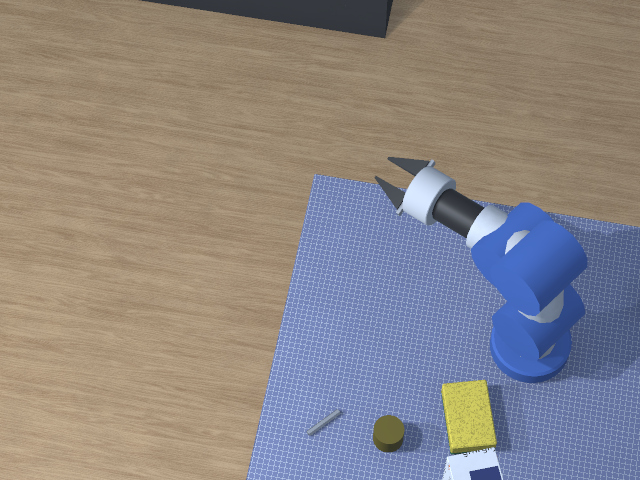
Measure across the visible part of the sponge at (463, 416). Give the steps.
Real size ~ 7.3 cm
Edge pixels: (445, 419), (491, 412)
Apparent size = sqrt((491 - 445)**2 + (419 - 412)**2) = 47 px
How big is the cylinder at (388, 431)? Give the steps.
Real size ~ 5.7 cm
Edge pixels: (388, 415), (388, 452)
Apparent size = 452 - 415 = 37 px
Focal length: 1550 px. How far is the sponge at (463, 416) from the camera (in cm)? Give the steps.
Depth = focal length * real size / apparent size = 1550 * 7.3 / 47 = 240.7 cm
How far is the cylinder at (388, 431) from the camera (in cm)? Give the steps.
Depth = focal length * real size / apparent size = 1550 * 5.7 / 37 = 238.8 cm
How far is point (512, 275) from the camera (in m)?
2.227
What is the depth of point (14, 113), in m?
3.586
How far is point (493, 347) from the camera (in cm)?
245.3
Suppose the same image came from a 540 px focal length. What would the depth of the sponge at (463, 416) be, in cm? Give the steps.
Depth = focal length * real size / apparent size = 540 * 7.3 / 47 = 83.9 cm
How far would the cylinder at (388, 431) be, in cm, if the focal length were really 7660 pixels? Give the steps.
Depth = focal length * real size / apparent size = 7660 * 5.7 / 37 = 1180.1 cm
